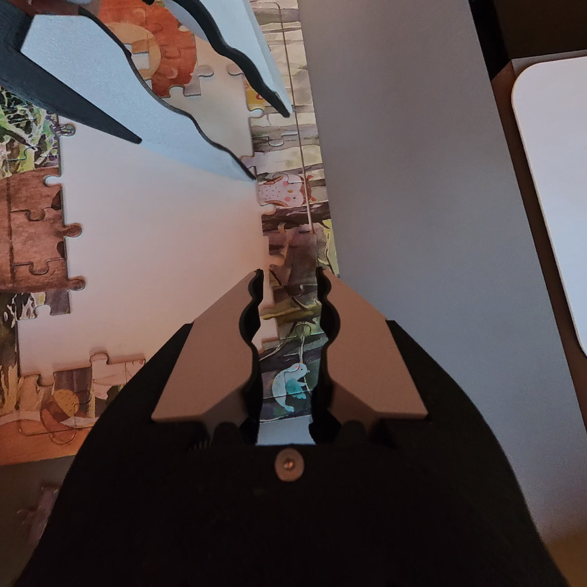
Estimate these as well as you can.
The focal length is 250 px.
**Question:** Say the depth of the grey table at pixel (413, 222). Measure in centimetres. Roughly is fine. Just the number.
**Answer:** 17

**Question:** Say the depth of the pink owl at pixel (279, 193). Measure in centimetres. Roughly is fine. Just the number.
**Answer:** 16

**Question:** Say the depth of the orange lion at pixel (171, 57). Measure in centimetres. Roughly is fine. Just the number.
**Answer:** 17

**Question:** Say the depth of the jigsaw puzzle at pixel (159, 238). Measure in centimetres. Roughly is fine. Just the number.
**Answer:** 16

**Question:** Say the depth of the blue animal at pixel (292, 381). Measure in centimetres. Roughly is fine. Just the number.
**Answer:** 15

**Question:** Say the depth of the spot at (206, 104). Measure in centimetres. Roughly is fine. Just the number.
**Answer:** 17

